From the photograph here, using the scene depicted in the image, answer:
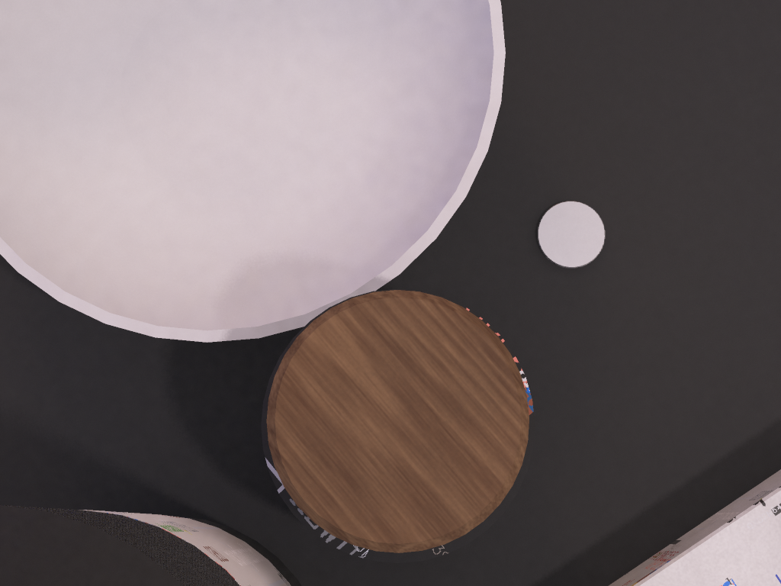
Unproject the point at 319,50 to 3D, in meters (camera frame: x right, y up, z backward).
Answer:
(-0.020, 0.068, -0.517)

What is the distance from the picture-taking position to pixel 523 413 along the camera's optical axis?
41.1 cm

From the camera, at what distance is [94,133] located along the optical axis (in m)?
0.513

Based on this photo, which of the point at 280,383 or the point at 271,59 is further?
the point at 271,59

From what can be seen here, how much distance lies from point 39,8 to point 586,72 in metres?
0.154

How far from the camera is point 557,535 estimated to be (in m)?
0.504

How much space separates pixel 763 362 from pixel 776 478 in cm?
3.7

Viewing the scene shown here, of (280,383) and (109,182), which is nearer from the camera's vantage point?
(280,383)

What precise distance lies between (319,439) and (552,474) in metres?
0.115

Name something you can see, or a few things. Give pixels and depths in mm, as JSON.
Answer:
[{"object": "coin", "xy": [570, 234], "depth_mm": 512}]

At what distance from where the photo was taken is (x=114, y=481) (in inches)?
19.91

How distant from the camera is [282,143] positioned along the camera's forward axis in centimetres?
51.4

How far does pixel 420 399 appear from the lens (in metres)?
0.411

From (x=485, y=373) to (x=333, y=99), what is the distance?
0.132 m

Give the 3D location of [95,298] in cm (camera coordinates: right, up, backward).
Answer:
(-7.6, -0.1, -47.0)

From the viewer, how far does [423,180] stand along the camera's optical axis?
1.607 feet

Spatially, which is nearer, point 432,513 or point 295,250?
point 432,513

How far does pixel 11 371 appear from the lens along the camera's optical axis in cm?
51.0
